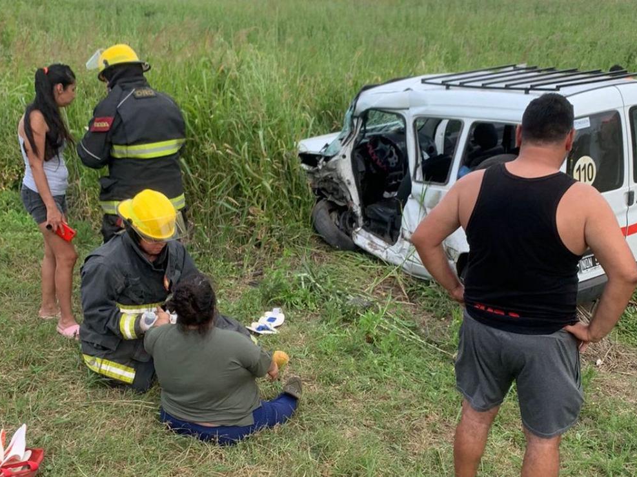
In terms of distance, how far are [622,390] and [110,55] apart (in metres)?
3.79

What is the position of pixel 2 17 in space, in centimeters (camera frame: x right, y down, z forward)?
(-487, -340, 1003)

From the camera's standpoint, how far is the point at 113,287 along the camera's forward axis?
10.9ft

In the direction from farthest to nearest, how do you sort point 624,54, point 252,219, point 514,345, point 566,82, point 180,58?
1. point 624,54
2. point 180,58
3. point 252,219
4. point 566,82
5. point 514,345

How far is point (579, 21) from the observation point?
12697 millimetres

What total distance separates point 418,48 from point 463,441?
339 inches

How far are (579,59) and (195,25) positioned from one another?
6.11m

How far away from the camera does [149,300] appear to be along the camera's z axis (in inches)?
137

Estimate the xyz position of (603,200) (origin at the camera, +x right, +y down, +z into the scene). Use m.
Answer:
(0.95, -0.13, 2.16)

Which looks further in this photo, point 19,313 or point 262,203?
point 262,203

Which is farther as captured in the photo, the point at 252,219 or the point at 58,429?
the point at 252,219

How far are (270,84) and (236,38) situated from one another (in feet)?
8.81

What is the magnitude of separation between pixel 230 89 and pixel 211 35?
3.10 meters

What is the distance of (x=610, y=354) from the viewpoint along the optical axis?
4.23 metres

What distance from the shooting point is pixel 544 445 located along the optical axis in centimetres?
239

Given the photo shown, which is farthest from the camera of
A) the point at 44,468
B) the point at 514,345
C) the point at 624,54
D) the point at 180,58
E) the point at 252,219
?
the point at 624,54

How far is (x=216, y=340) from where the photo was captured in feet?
9.73

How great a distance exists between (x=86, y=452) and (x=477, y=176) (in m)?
2.24

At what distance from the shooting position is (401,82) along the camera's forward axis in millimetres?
5518

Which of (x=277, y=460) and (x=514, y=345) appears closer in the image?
(x=514, y=345)

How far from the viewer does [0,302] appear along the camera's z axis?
184 inches

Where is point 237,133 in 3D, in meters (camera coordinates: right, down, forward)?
(-0.71, -0.93, 5.73)

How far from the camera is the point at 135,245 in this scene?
10.9 ft
